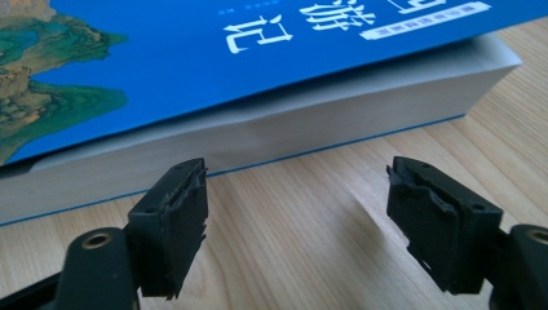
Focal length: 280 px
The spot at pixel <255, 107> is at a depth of 3.9 inches.
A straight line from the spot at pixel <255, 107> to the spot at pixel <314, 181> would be 1.6 inches long.
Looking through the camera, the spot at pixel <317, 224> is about 4.4 inches away.
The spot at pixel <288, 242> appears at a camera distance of 4.3 inches.
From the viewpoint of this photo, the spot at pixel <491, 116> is 5.3 inches away.
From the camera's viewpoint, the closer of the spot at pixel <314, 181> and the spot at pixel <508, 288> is the spot at pixel <508, 288>.
